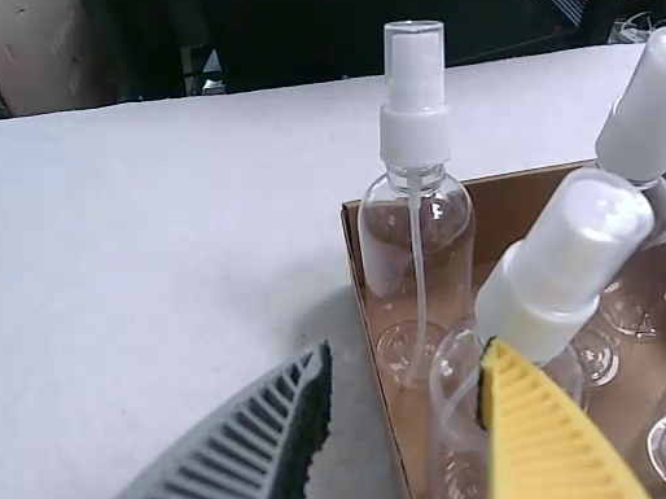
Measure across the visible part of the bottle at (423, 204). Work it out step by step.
Physical span ≈ 4.0 cm
Endpoints: (362, 204), (470, 204)
Apparent span = 470 - 362 = 108 px
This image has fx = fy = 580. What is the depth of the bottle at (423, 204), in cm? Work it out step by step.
Distance = focal length * physical span / apparent span = 580 * 4.0 / 108 = 21.5 cm
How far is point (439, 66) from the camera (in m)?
0.18
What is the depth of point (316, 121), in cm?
44.5
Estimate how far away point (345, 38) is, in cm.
62.7
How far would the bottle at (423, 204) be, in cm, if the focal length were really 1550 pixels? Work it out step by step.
Distance = focal length * physical span / apparent span = 1550 * 4.0 / 108 = 57.4 cm
